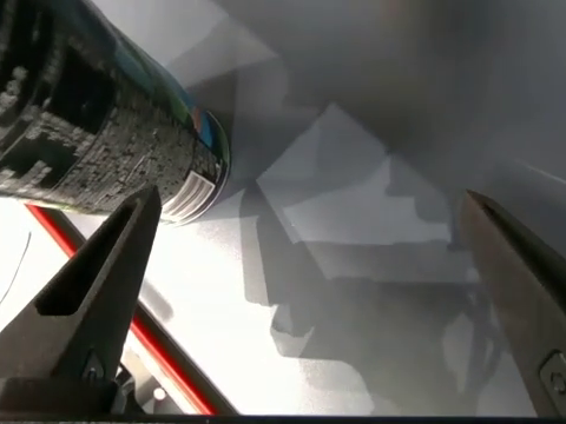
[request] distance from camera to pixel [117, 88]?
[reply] 10.6 centimeters
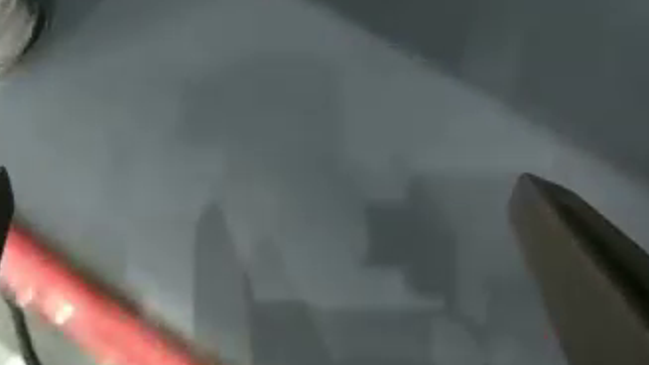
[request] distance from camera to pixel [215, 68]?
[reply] 27.7 centimeters
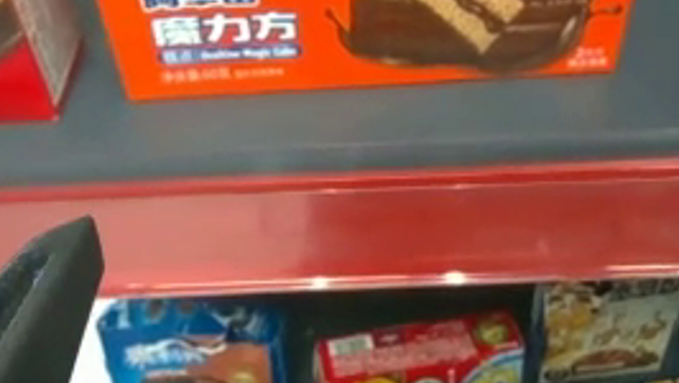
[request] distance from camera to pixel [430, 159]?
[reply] 25.5 centimeters
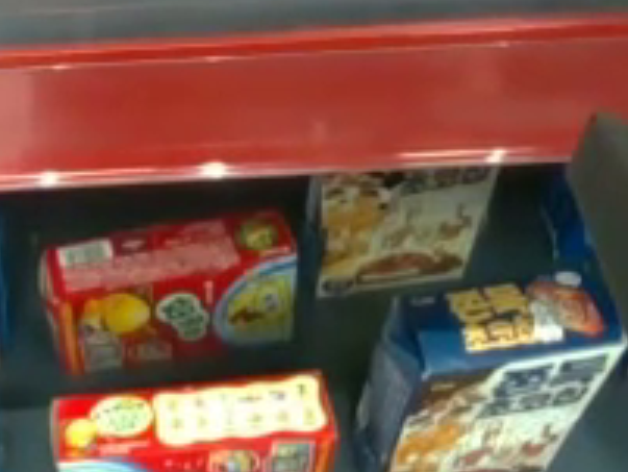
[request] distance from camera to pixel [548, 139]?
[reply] 29.0 centimeters
